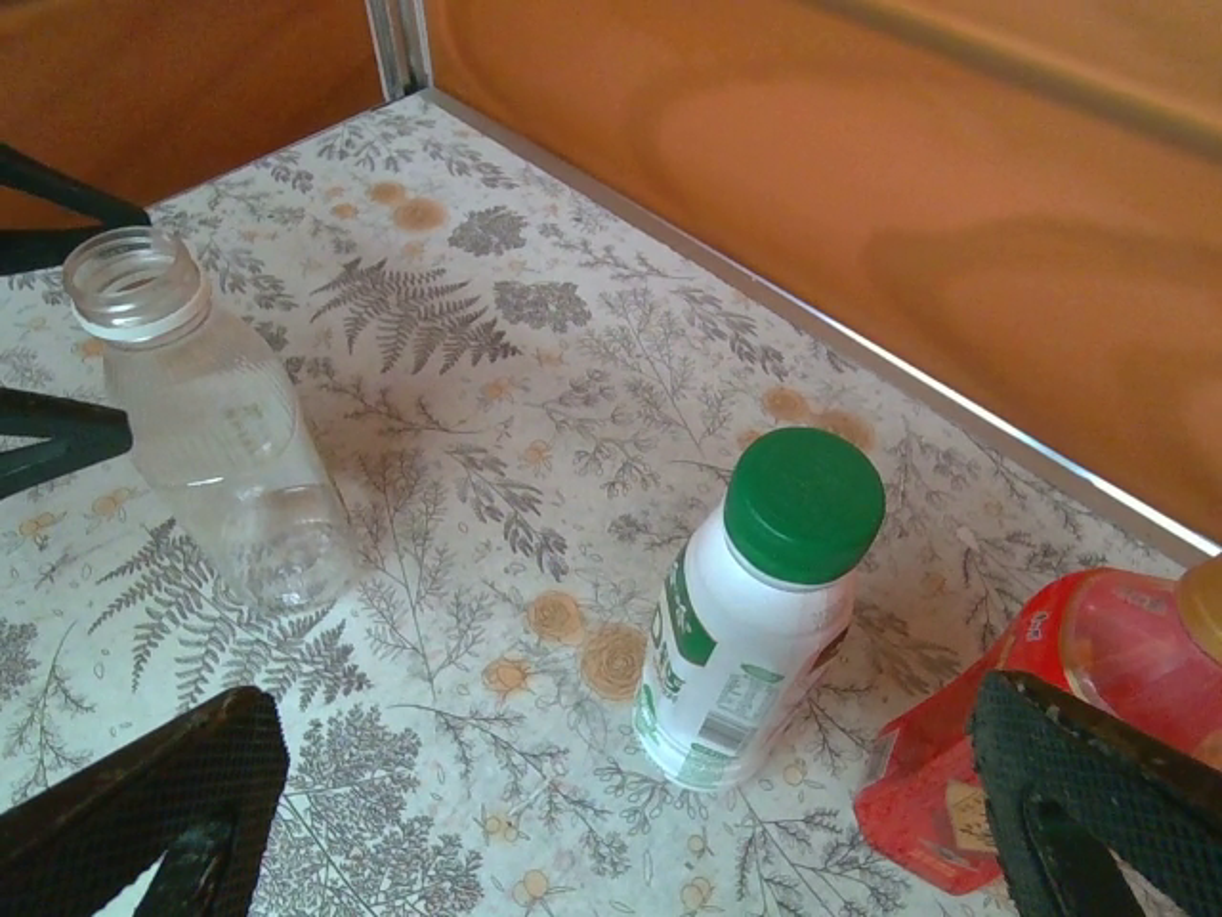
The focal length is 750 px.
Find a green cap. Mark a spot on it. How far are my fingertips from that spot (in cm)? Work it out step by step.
Where the fingertips would meet: at (629, 714), depth ≈ 9.6 cm
Green cap: at (804, 497), depth ≈ 18.8 cm
Forward = object depth - fingertip depth = 18.8 - 9.6 = 9.2 cm
Right of the fingertips ≈ 4.6 cm
Down from the fingertips ≈ -2.4 cm
Distance = √(forward² + right² + down²) = √(9.2² + 4.6² + (-2.4)²) = 10.6 cm
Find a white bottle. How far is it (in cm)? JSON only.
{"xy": [757, 593], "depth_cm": 20.3}
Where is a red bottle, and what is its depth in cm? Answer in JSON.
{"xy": [1131, 640], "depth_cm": 18.6}
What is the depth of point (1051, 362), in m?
0.455
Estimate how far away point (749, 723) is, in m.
0.252
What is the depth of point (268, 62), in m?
0.639
